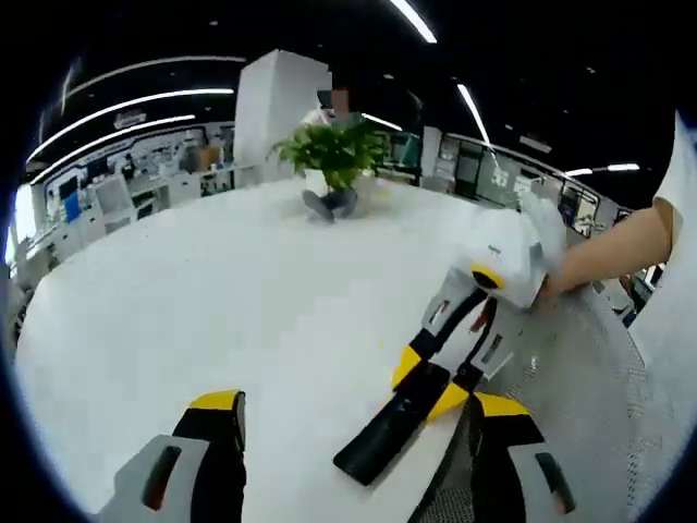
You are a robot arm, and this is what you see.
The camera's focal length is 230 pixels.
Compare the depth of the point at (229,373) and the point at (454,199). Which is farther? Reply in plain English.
The point at (454,199), by depth.
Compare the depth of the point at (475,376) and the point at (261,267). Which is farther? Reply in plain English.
The point at (261,267), by depth.
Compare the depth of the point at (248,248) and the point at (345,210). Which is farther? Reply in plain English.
The point at (345,210), by depth.
